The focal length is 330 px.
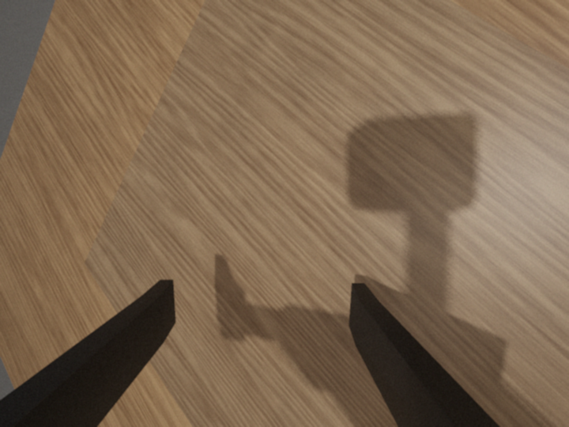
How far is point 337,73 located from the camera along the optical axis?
0.17 m

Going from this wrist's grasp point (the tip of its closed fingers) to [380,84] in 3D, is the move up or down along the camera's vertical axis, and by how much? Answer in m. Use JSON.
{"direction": "up", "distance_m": 0.106}

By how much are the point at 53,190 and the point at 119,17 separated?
0.18 m

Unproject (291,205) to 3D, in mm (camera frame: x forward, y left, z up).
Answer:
(193, -4, 4)

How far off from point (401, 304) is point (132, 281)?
0.703 ft

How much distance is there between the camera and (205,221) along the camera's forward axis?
8.96 inches

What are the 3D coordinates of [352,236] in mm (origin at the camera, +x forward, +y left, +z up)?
(176, -36, -12)

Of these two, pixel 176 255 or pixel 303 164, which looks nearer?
pixel 303 164

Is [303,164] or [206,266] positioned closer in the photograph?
[303,164]

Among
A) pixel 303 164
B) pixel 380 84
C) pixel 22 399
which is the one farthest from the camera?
pixel 303 164

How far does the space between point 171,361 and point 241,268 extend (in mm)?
110

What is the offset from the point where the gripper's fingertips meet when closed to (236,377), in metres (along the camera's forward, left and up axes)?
(0.065, 0.022, -0.068)

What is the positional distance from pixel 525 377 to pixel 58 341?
0.41 meters

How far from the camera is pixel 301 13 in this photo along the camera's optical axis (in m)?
0.18

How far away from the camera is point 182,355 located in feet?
0.83

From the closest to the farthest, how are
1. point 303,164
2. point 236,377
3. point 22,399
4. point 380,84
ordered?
point 22,399, point 380,84, point 303,164, point 236,377

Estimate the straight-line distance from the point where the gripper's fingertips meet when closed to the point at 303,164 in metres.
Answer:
0.08

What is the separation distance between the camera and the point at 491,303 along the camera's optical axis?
0.15m

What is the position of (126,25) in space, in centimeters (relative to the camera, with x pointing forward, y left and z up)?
(25.1, 11.9, 14.2)

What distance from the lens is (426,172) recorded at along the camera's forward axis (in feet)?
0.51

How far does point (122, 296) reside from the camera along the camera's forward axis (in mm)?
284

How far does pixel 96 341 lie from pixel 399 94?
0.16m

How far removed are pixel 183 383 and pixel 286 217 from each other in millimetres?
161

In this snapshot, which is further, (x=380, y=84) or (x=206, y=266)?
(x=206, y=266)

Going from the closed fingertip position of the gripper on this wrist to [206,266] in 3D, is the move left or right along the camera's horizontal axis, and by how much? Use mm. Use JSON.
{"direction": "left", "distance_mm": 43}

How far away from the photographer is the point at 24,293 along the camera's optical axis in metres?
0.38

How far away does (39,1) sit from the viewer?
1554 millimetres
